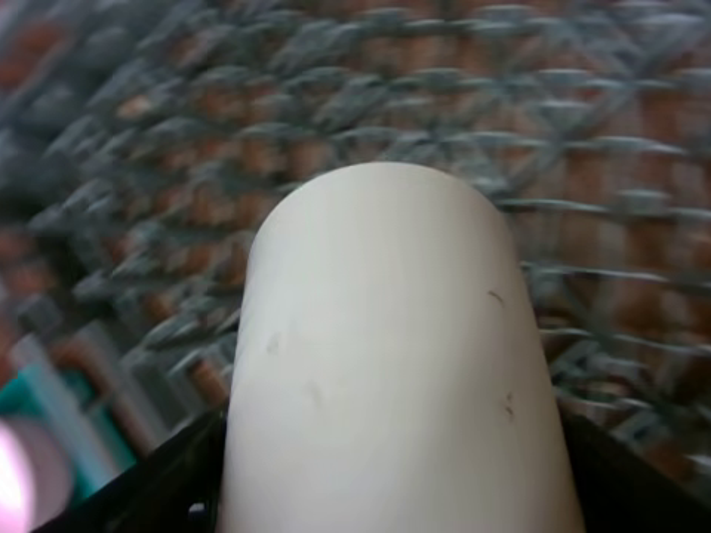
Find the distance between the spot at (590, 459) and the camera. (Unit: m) 0.074
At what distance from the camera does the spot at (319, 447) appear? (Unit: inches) 2.7
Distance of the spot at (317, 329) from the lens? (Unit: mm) 78
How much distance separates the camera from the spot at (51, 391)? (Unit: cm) 30.2
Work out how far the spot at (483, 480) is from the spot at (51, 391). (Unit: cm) 31.3
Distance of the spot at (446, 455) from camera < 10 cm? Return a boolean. true
